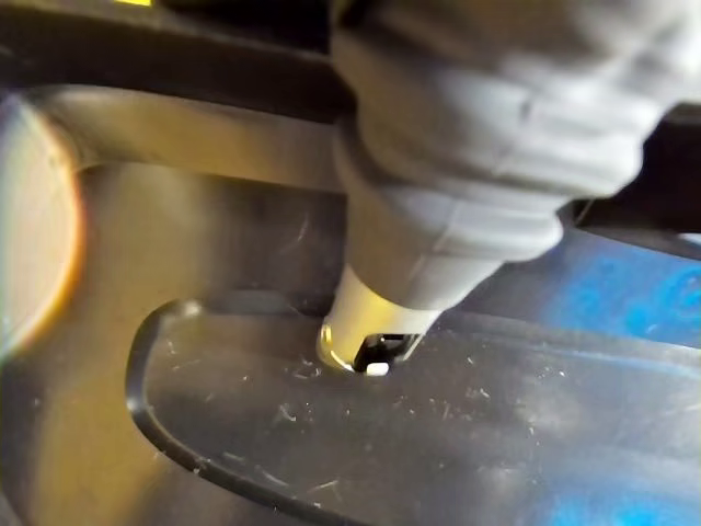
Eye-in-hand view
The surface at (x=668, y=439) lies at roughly 4.7 inches from the camera.
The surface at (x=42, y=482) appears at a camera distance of 4.6 inches.
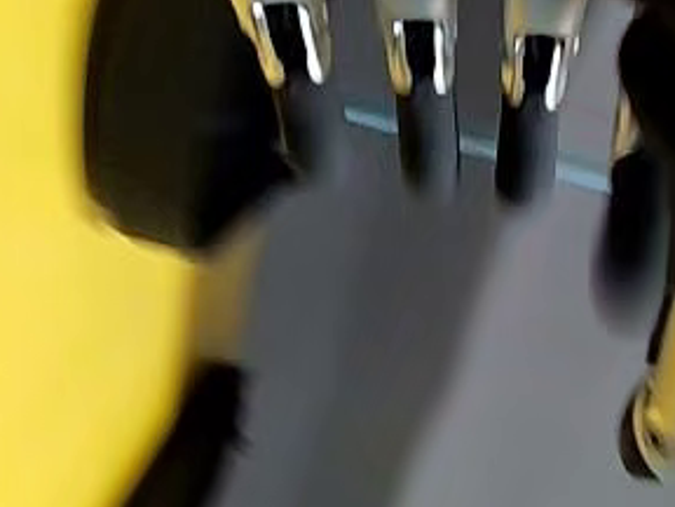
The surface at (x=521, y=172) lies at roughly 6.4 inches from the camera.
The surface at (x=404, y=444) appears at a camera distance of 43.1 inches.
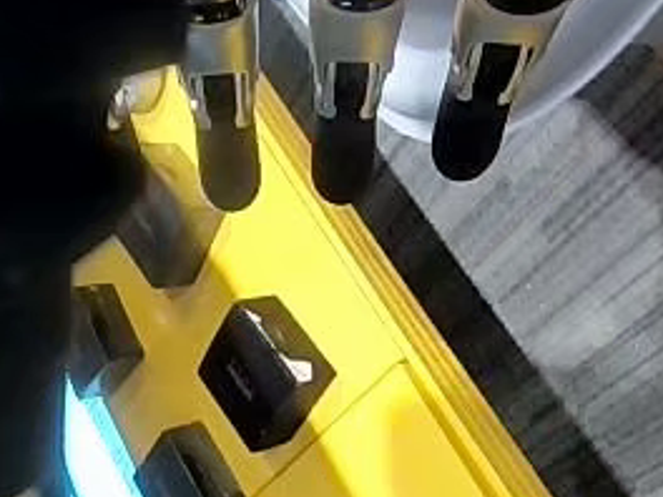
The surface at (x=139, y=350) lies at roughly 31.8 inches from the camera.
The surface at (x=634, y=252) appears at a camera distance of 26.4 inches.
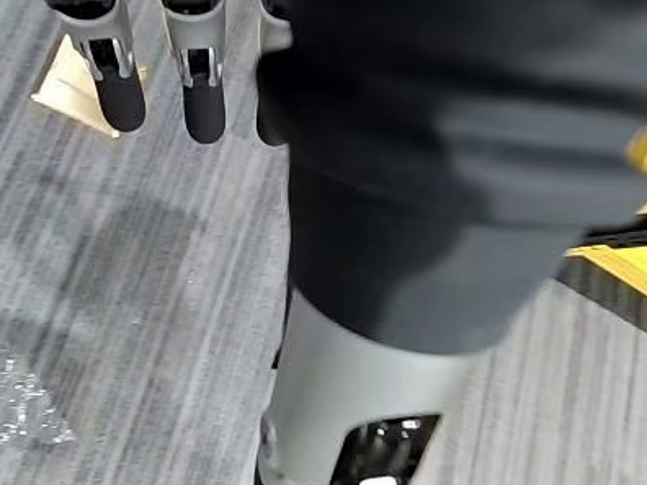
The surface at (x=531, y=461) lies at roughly 33.4 inches from the camera.
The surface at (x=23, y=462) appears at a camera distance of 20.8 inches.
